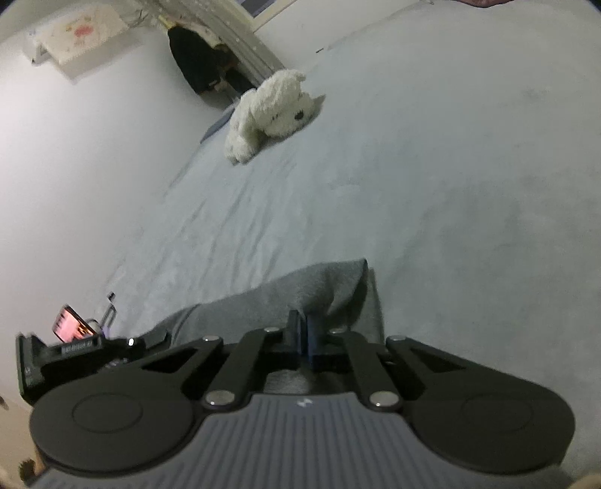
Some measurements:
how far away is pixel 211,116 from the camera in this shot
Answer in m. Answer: ~2.241 metres
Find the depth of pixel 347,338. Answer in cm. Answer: ~9.4 centimetres
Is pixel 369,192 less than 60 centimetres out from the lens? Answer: yes
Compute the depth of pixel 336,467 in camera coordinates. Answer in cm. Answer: ~3.7 centimetres
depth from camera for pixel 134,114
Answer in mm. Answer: ~1638 millimetres
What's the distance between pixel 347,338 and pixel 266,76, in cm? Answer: ~262.9 centimetres
